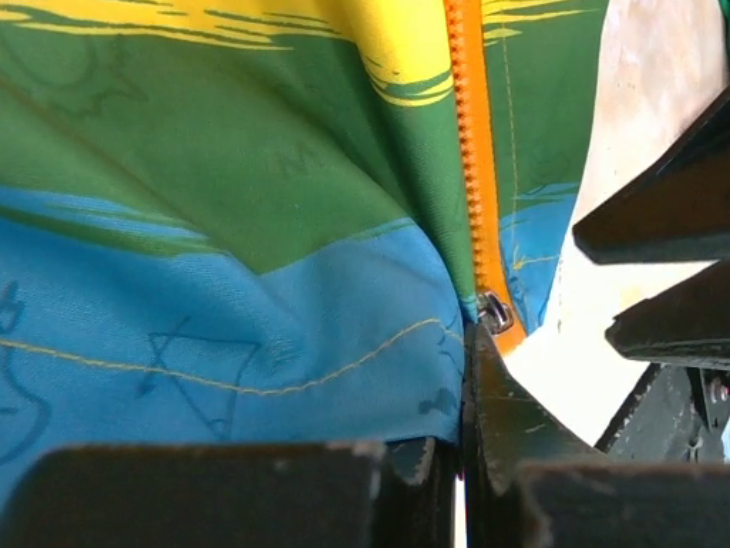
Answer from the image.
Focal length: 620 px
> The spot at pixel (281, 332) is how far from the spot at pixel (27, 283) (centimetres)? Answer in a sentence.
The distance separating the spot at pixel (27, 283) and the spot at pixel (281, 332) is roughly 4 centimetres.
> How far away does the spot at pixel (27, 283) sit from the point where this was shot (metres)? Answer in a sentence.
From the viewpoint of this photo, the spot at pixel (27, 283) is 0.09 metres away.
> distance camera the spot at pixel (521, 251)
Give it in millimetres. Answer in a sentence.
The spot at pixel (521, 251) has a depth from the camera of 170 millimetres.
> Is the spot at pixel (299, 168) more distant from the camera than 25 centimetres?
No.
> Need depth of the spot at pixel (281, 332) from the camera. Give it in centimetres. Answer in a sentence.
From the viewpoint of this photo, the spot at pixel (281, 332) is 11 centimetres away.
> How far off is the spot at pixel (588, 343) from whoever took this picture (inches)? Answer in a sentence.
The distance from the camera to the spot at pixel (588, 343) is 10 inches.
